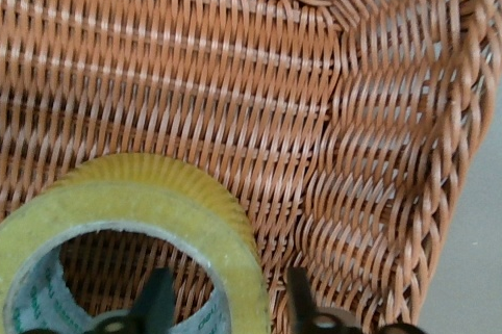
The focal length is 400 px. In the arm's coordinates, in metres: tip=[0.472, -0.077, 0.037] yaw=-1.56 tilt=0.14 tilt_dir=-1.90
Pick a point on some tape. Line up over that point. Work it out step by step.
Tape: at (128, 194)
Spot straight below the gripper: (229, 288)
Error right in the picture ≈ -0.033 m
Error up in the picture ≈ 0.047 m
Picture right, in the arm's axes = (cos(yaw), sin(yaw)) = (cos(-1.56), sin(-1.56)) = (0.011, -1.000)
Picture up, in the arm's axes = (-sin(yaw), cos(yaw)) = (1.000, 0.011)
Move = error right × picture right + error up × picture up = -0.033 × (0.011, -1.000) + 0.047 × (1.000, 0.011) = (0.047, 0.034) m
Goal = tip + move = (0.472, -0.077) + (0.047, 0.034) = (0.519, -0.043) m
Distance to move = √(0.047² + 0.034²) = 0.058 m
Lined up before moving (within 0.02 m)? 0.058 ≥ 0.02, so no
